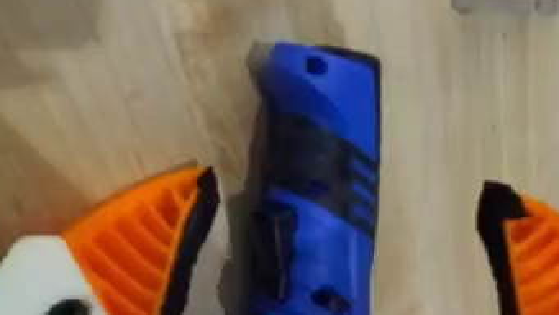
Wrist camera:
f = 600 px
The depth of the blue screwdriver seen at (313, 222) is 20.3 centimetres.
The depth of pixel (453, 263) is 34.4 centimetres.
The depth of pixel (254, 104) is 21.5 centimetres.
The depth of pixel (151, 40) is 18.3 centimetres.
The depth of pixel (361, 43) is 24.5 centimetres.
